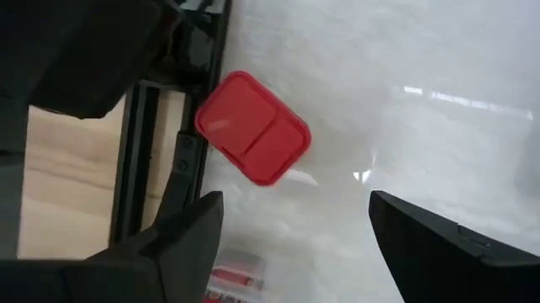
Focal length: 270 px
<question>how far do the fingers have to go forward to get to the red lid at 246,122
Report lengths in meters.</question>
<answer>about 0.066 meters</answer>
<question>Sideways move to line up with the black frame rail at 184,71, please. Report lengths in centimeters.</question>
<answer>7.6 centimeters to the left</answer>
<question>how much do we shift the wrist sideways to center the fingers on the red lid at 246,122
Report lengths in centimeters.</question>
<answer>2.6 centimeters to the left</answer>
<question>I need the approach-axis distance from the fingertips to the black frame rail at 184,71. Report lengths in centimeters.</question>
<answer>about 11.5 centimeters</answer>
